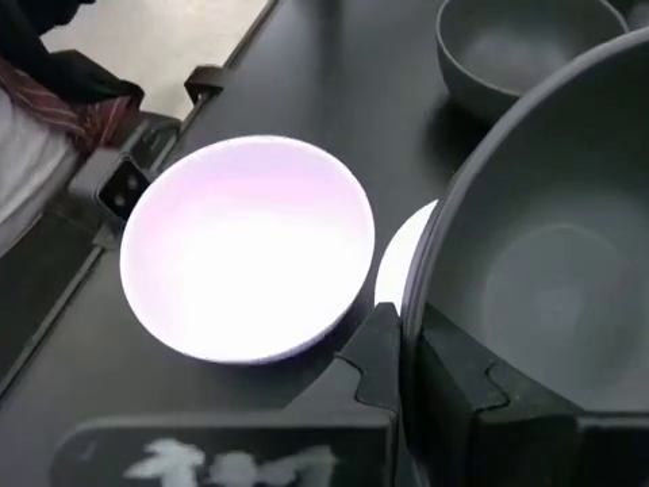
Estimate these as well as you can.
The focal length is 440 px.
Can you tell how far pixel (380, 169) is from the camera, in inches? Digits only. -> 14.9
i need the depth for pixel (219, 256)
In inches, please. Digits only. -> 12.7
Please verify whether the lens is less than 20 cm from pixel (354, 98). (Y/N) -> N
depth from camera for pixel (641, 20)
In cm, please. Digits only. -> 43.7
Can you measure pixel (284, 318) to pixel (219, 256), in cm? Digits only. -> 6.5
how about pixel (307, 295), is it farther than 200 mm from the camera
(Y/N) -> Y
